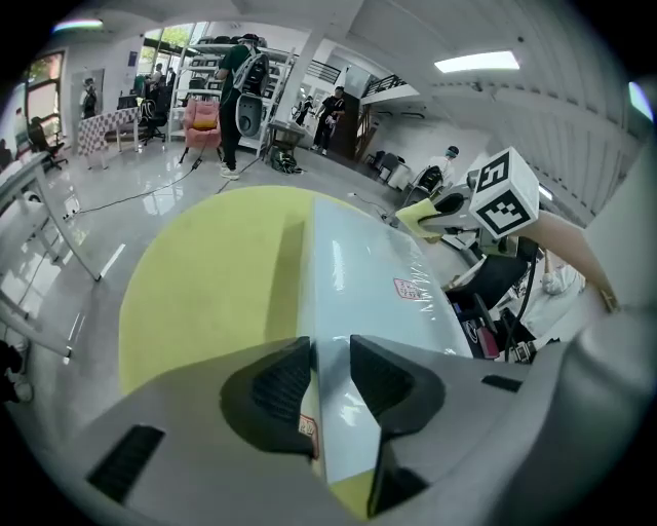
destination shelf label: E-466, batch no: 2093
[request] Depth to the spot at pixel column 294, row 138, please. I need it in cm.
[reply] It's roughly 229.0 centimeters from the lens.
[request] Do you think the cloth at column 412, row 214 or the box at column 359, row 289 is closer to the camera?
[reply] The nearer one is the box.
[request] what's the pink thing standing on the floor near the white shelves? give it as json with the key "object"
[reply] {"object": "chair"}
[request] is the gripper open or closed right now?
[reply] partly open
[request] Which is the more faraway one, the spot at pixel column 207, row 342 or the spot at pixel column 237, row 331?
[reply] The farther one is the spot at pixel column 237, row 331.
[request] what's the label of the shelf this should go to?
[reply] E-466
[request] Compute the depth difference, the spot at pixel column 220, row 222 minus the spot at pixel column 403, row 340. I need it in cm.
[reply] It's 7.2 centimeters farther away.
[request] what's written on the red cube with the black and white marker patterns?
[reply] the cube with the marker patterns is white, not red, and it only shows black and white square patterns.
